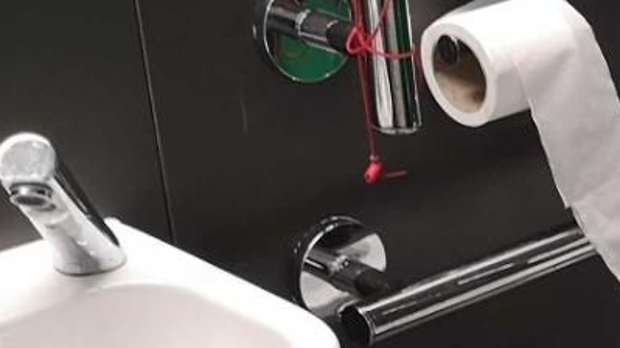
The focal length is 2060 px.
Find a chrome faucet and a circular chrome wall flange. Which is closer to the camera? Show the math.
Chrome faucet: at (56, 205), depth ~ 150.3 cm
Circular chrome wall flange: at (292, 47), depth ~ 171.5 cm
Depths: 150.3 < 171.5
Closer: chrome faucet
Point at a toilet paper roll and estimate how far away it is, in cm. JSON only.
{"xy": [564, 120], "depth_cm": 165.6}
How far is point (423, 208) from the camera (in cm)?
182.8
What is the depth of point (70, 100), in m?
1.62
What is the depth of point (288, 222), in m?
1.76
